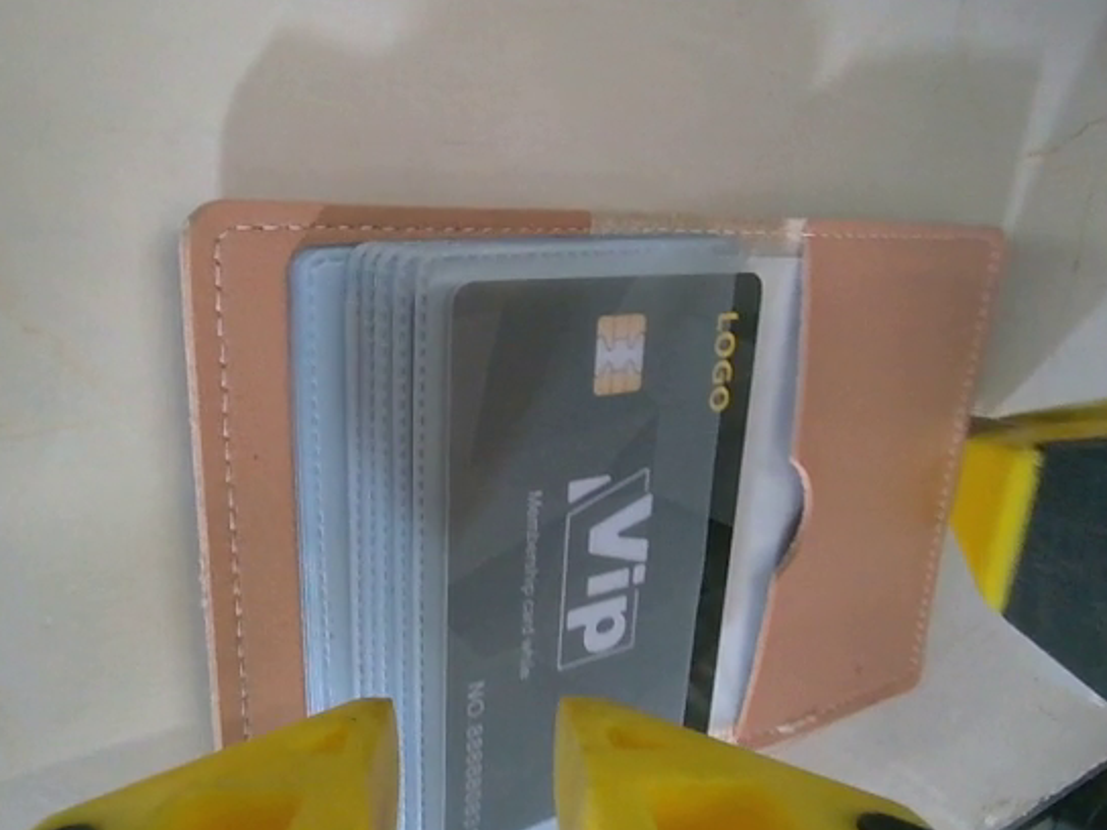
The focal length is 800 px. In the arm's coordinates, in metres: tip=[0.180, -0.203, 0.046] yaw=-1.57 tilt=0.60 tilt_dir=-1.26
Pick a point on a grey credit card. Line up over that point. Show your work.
Grey credit card: at (599, 391)
Going straight down, the gripper lands at: (396, 663)
Offset right in the picture ~ 0.030 m
Offset up in the picture ~ 0.036 m
Picture right, in the arm's axes = (cos(yaw), sin(yaw)) = (cos(-1.57), sin(-1.57)) = (0.001, -1.000)
Picture up, in the arm's axes = (-sin(yaw), cos(yaw)) = (1.000, 0.001)
Move = offset right * picture right + offset up * picture up = 0.030 * (0.001, -1.000) + 0.036 * (1.000, 0.001) = (0.036, -0.030) m
New position = tip + move = (0.180, -0.203) + (0.036, -0.030) = (0.216, -0.233) m
Distance to move = sqrt(0.036**2 + (-0.030)**2) = 0.047 m
Lined up before the move (within 0.02 m)? 0.047 >= 0.02, so no
